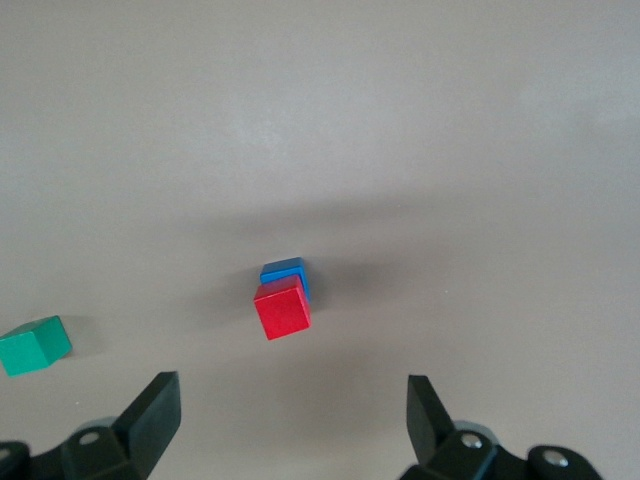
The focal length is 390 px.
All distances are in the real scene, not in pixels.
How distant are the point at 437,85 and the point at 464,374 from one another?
387 millimetres

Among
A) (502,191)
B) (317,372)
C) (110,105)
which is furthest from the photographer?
(317,372)

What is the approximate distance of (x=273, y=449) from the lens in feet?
1.793

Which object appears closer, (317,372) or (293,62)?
(293,62)

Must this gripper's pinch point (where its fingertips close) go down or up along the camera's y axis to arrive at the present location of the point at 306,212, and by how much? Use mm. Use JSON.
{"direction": "up", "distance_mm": 96}

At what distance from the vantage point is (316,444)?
0.548 metres

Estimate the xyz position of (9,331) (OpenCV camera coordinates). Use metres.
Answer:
(-0.403, 0.116, 0.493)

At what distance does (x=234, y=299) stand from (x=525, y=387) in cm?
42.8

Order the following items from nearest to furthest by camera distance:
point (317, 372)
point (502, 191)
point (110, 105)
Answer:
point (110, 105) → point (502, 191) → point (317, 372)

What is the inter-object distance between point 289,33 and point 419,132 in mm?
192

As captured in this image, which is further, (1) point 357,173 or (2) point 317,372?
(2) point 317,372

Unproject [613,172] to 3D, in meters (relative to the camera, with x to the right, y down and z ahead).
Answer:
(0.377, -0.090, 0.496)

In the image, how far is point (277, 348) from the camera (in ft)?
1.699

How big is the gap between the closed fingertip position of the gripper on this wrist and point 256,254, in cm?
34.0

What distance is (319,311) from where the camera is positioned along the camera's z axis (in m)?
0.511

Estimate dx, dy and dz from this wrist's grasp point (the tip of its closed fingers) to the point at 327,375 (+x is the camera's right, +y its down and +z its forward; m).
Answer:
(0.017, 0.124, 0.365)

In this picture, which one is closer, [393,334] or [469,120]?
[469,120]

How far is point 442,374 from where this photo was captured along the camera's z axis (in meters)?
0.538

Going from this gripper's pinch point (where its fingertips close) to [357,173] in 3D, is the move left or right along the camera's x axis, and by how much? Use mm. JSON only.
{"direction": "right", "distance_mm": 54}

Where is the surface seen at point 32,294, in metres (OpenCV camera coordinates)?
(-0.368, 0.067, 0.486)

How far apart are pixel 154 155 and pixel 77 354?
28.3 centimetres

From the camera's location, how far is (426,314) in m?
0.520

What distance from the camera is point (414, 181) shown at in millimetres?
485

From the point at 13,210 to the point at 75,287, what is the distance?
0.116 m

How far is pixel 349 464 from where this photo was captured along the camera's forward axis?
558 mm

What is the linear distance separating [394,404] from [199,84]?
489mm

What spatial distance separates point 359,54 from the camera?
1.488 ft
